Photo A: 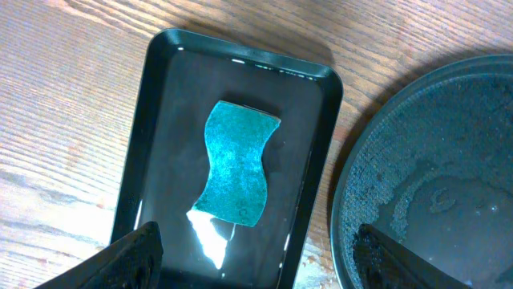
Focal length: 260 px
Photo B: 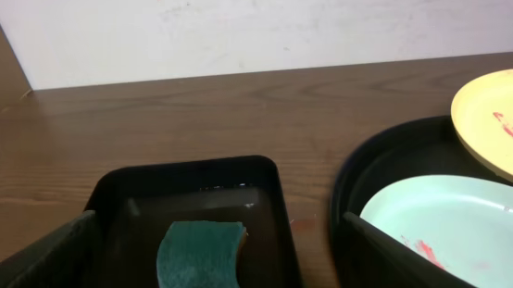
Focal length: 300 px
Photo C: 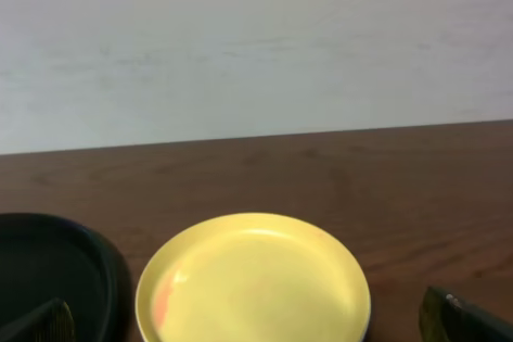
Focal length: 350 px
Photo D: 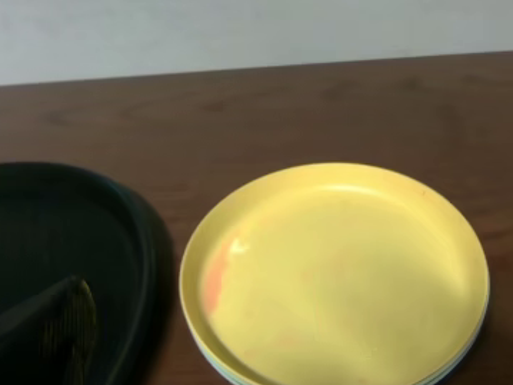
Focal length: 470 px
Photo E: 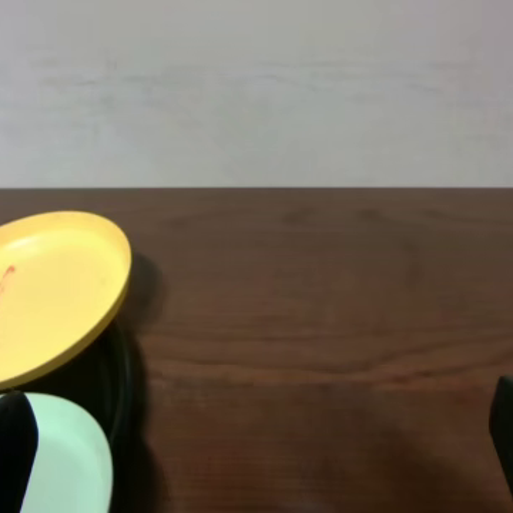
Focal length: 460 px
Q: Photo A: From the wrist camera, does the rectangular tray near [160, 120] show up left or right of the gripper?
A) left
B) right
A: A
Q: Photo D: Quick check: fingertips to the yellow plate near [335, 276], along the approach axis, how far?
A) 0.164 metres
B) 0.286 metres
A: A
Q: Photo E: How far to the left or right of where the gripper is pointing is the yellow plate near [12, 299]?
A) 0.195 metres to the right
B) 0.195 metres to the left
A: B
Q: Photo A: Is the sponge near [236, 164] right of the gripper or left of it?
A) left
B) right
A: A
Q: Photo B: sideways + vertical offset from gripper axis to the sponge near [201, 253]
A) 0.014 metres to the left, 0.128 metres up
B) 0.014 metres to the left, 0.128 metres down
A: B
